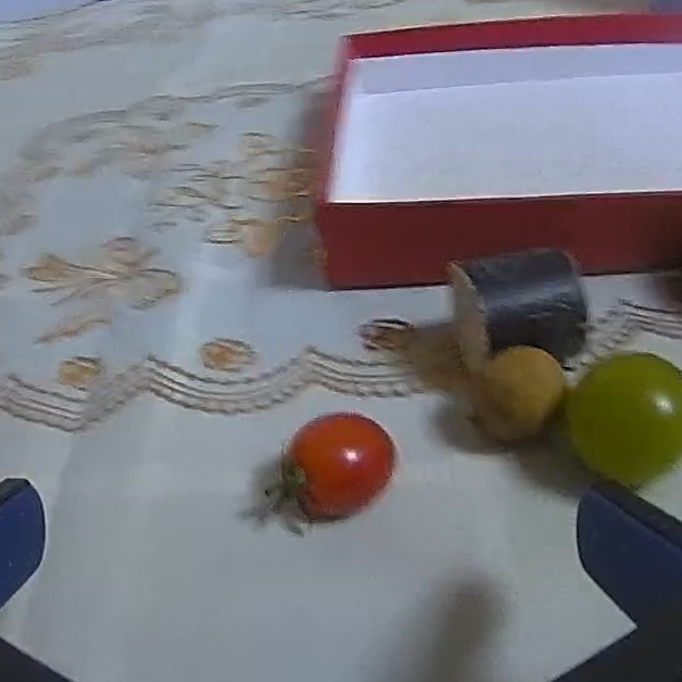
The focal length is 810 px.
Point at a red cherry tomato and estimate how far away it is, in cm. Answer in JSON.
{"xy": [337, 463], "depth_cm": 19.7}
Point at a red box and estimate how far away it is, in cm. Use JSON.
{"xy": [603, 139], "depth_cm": 35.0}
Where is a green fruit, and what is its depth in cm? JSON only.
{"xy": [633, 414], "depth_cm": 18.4}
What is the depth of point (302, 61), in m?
0.495
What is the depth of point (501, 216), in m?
0.259
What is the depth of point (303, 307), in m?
0.280
